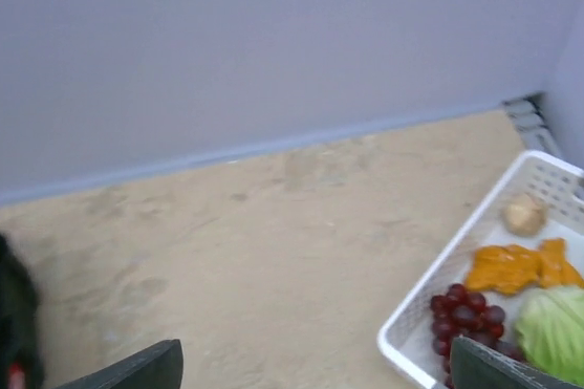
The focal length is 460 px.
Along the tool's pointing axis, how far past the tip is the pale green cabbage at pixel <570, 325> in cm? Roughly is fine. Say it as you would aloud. fifteen centimetres
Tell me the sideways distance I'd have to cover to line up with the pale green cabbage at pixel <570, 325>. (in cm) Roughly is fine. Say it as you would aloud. right twenty-two centimetres
